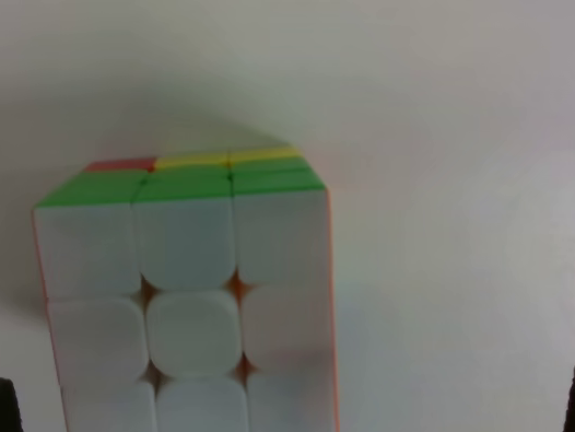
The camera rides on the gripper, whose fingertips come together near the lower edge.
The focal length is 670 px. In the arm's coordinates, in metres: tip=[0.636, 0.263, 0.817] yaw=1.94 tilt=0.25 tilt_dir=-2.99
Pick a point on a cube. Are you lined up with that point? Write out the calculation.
Cube: pixel (189, 329)
Where the gripper would land: (287, 389)
Gap right in the image ~ -0.018 m
Gap up in the image ~ 0.014 m
Image right, in the arm's axes = (cos(yaw), sin(yaw)) = (cos(1.94), sin(1.94)) = (-0.361, 0.933)
Image up, in the arm's axes = (-sin(yaw), cos(yaw)) = (-0.933, -0.361)
Move = gap right * image right + gap up * image up = -0.018 * (-0.361, 0.933) + 0.014 * (-0.933, -0.361) = (-0.007, -0.022) m
New position = tip + move = (0.636, 0.263) + (-0.007, -0.022) = (0.629, 0.241) m
Distance to move = sqrt((-0.007)**2 + (-0.022)**2) = 0.023 m
Lined up (within 0.02 m)? 0.023 >= 0.02, so no
